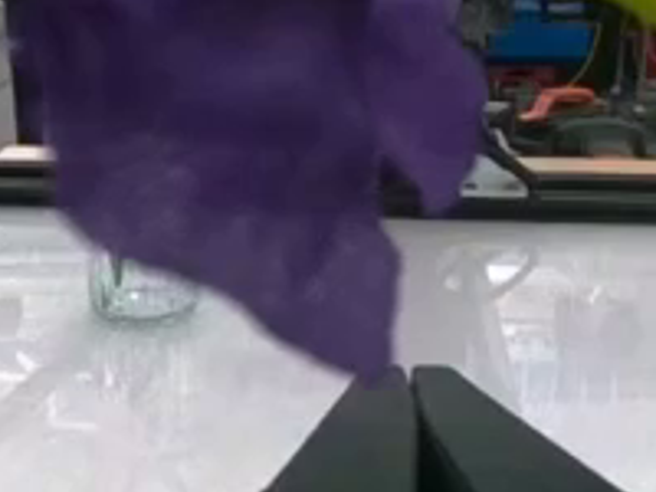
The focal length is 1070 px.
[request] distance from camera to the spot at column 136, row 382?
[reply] 0.517 m
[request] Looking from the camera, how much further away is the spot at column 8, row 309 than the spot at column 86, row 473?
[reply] 0.159 m
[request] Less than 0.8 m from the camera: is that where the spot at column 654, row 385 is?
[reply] yes
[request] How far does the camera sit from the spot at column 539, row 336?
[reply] 0.576 m
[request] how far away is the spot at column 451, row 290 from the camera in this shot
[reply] 0.635 m
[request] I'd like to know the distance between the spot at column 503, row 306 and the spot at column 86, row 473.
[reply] 0.275 m
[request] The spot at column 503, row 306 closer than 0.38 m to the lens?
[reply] no
